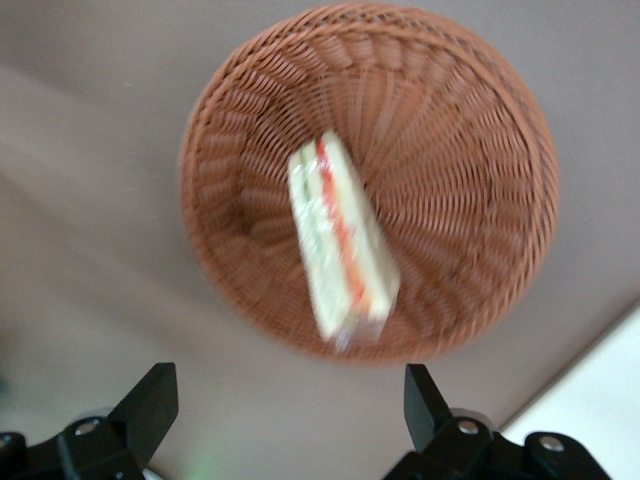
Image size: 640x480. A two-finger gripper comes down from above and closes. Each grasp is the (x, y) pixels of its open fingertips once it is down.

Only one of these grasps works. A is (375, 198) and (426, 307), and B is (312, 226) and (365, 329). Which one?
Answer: B

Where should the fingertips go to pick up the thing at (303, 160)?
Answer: [[306, 296], [395, 267]]

